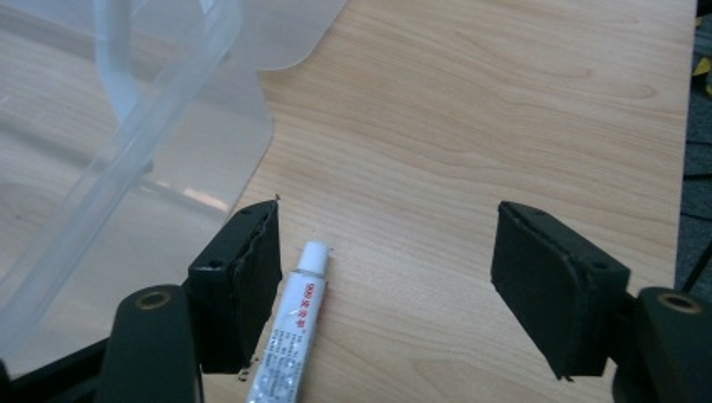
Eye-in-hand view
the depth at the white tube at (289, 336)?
17.8 cm
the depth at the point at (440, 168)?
22.9 cm
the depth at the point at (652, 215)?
21.5 cm
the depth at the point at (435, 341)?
19.1 cm
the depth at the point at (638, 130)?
23.8 cm
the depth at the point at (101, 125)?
24.5 cm
